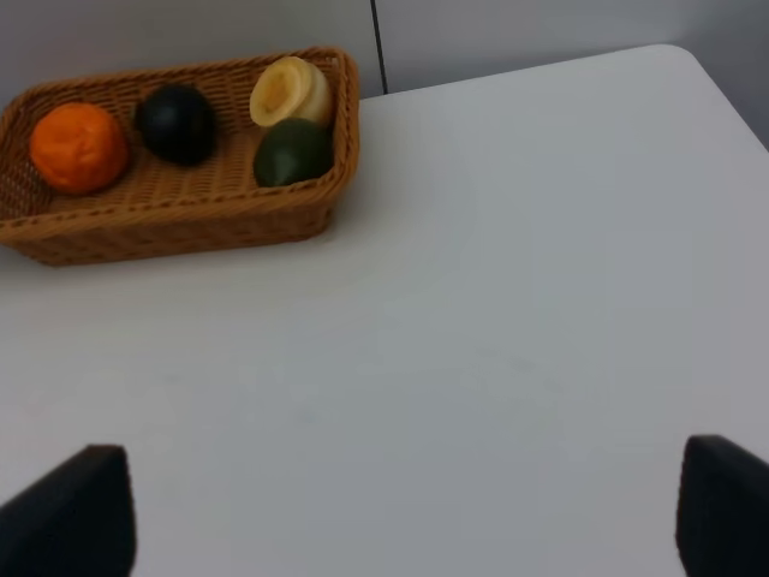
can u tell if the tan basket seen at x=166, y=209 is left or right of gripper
left
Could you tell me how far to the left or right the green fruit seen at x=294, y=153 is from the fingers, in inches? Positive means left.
+2.6
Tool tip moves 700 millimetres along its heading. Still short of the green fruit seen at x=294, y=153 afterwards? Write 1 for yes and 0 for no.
0
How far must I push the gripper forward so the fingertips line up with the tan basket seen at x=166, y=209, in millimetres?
379
